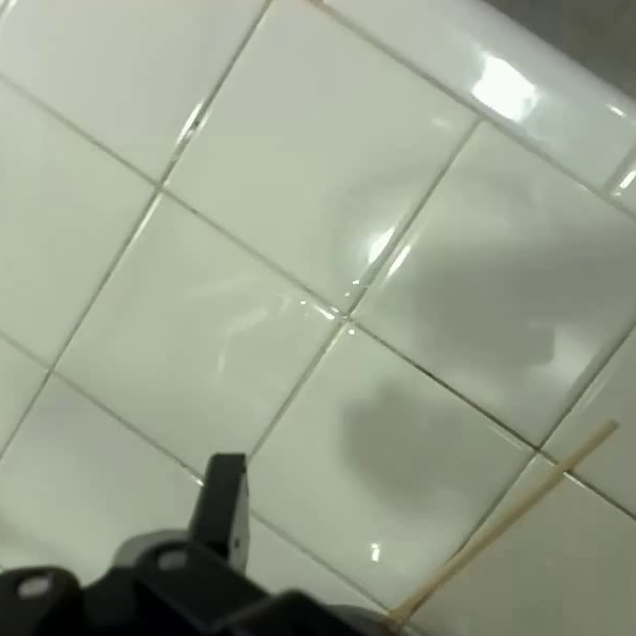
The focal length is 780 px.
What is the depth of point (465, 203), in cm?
35.7
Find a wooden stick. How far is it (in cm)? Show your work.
Pixel: (485, 537)
Endpoints: (387, 627), (613, 420)
Size in pixels = √((613 − 387)² + (627 − 420)²) = 306 px
Real size ≈ 14.9 cm
Distance = focal length × real size ÷ size in pixels = 780 × 14.9 ÷ 306 = 38.0 cm
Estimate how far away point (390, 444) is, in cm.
37.8
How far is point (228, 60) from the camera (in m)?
0.365
